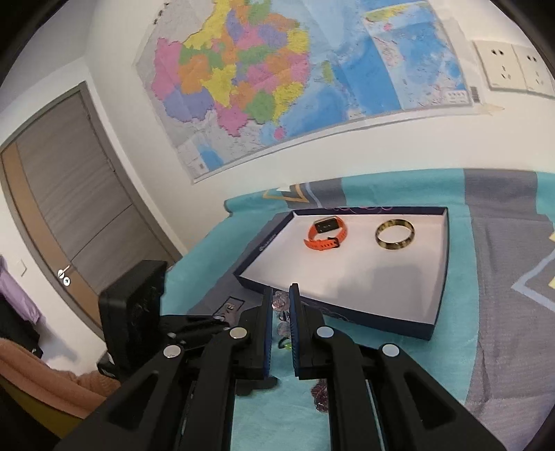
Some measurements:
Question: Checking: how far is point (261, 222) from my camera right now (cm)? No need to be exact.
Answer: 54 cm.

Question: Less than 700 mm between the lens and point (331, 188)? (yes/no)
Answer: Yes.

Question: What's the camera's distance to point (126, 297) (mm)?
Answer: 111 mm.

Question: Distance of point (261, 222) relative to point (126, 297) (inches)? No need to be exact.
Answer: 17 in.

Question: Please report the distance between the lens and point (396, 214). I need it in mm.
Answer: 290 mm.

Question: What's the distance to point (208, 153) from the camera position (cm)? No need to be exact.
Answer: 64 cm.

